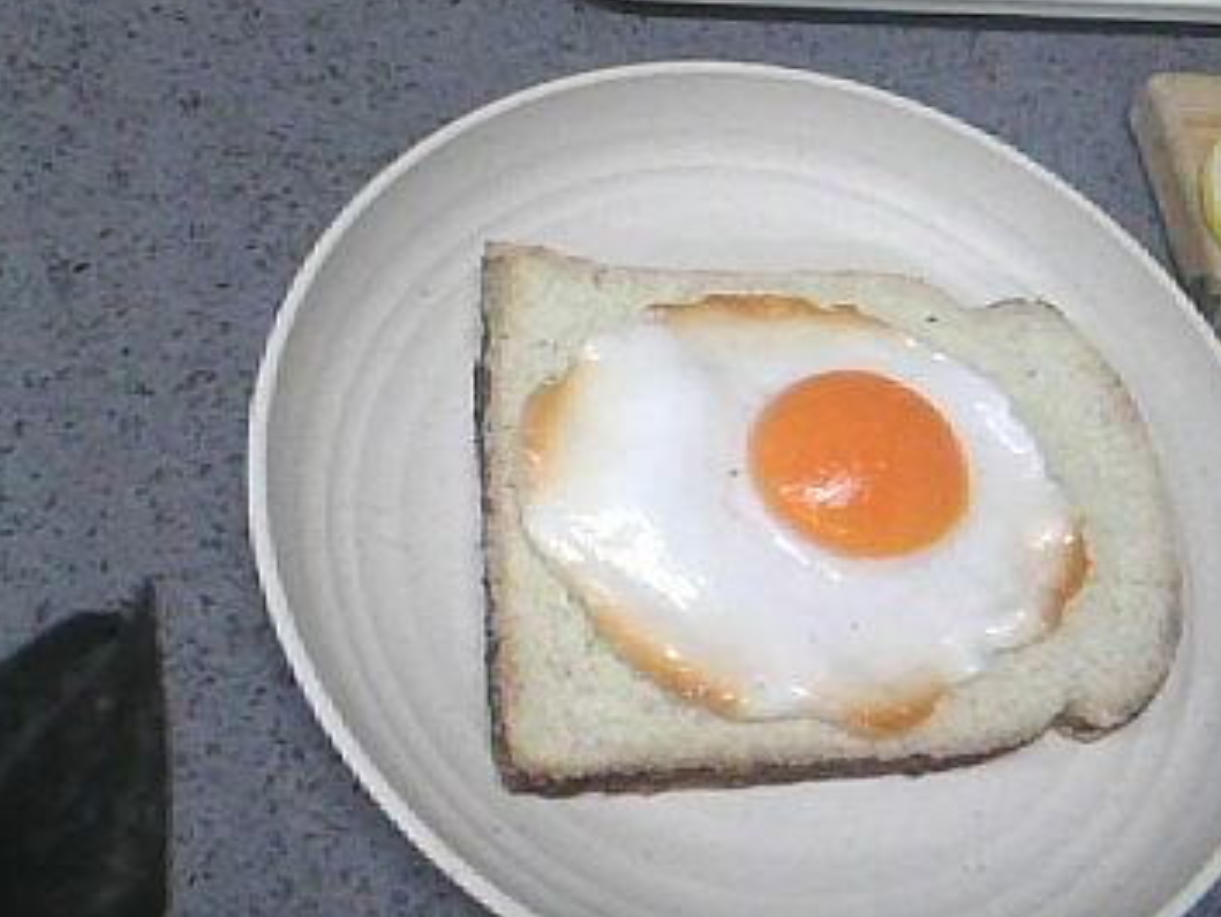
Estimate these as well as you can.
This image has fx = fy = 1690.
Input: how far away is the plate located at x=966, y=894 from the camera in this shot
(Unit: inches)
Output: 11.6 in
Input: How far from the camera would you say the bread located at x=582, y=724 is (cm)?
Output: 28.6 cm
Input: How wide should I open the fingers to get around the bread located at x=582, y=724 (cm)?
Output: 13.4 cm
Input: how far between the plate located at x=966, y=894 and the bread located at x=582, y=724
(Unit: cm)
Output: 7.3 cm
